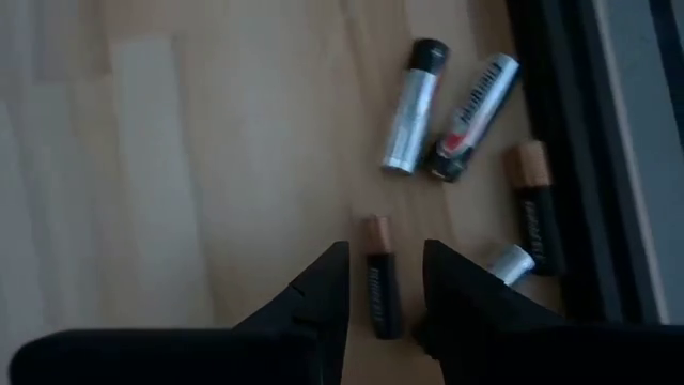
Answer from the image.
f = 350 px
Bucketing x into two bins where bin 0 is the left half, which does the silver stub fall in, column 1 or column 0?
column 1
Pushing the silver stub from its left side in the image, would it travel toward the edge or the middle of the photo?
the edge
